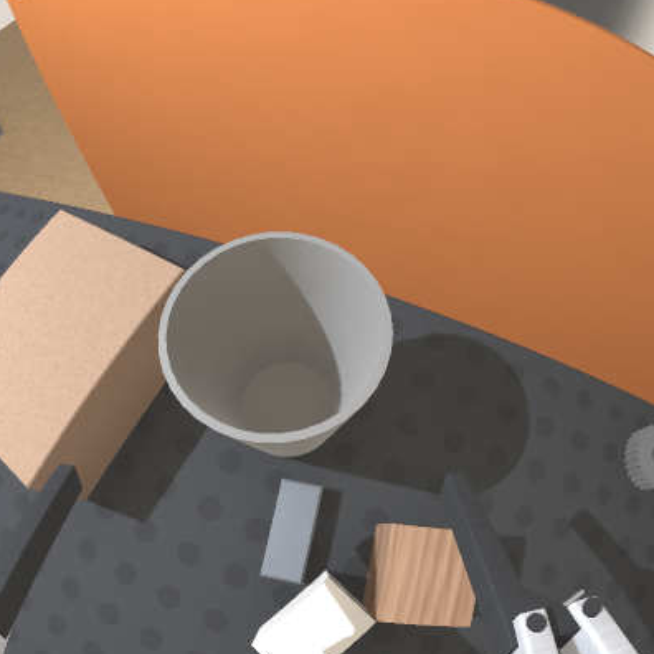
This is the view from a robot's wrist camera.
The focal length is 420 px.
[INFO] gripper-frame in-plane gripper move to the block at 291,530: 0.010 m to the right and 0.082 m down.
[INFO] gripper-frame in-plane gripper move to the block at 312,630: 0.020 m to the right and 0.096 m down.
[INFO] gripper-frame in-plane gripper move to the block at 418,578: 0.065 m to the right and 0.073 m down.
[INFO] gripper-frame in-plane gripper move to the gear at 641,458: 0.232 m to the right and 0.060 m down.
